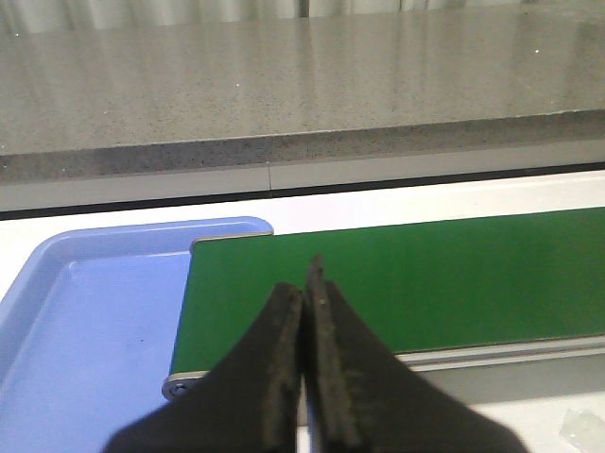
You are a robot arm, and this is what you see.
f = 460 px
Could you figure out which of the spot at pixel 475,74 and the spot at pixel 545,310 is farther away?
spot at pixel 475,74
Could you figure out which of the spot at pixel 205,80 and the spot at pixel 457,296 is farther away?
spot at pixel 205,80
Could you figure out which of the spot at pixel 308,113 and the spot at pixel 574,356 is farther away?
spot at pixel 308,113
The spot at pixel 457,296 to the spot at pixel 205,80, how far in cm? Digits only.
55.9
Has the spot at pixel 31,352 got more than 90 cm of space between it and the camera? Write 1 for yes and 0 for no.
0
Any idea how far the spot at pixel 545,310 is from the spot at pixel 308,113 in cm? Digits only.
38.4
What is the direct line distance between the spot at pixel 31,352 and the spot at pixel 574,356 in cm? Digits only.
45.5
